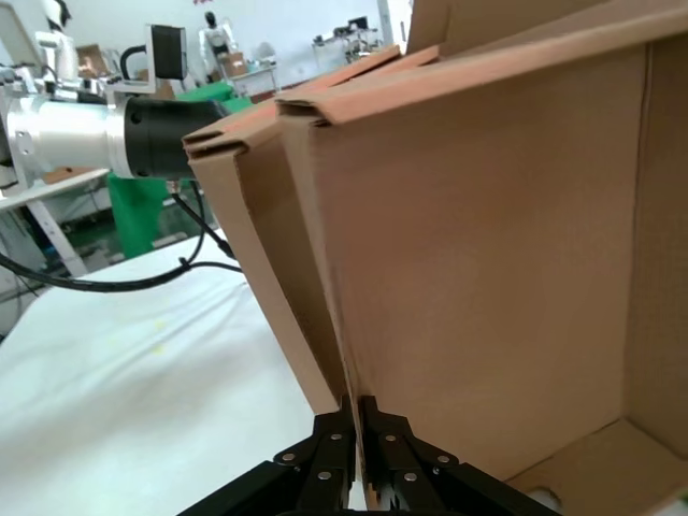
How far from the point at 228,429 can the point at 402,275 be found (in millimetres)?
240

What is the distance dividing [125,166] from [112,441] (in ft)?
0.75

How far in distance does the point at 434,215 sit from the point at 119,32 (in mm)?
4258

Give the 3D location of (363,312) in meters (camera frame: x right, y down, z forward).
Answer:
(0.007, 0.020, 0.160)

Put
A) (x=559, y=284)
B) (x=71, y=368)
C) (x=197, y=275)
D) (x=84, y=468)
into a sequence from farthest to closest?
(x=197, y=275) → (x=71, y=368) → (x=84, y=468) → (x=559, y=284)

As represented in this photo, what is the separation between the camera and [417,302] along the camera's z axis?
16.9 centimetres

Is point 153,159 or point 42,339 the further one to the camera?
point 42,339

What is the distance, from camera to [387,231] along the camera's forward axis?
15.3 cm

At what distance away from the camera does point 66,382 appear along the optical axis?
426 mm

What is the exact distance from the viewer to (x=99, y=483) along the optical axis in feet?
1.02

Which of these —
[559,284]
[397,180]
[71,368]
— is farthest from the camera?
[71,368]

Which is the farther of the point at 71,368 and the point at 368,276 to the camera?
the point at 71,368

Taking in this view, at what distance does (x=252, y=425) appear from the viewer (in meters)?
0.33

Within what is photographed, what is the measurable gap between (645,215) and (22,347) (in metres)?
0.62

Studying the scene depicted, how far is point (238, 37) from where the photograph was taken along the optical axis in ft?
12.56

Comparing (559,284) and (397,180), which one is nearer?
(397,180)

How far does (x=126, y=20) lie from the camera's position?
11.357ft

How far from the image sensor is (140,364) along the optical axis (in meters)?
0.42

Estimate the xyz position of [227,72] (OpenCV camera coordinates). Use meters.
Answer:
(-1.086, -1.718, 3.824)

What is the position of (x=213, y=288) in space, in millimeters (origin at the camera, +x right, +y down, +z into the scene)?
(-166, 35, 527)

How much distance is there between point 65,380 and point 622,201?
0.50 m

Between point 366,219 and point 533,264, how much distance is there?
0.09m

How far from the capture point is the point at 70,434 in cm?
36.0
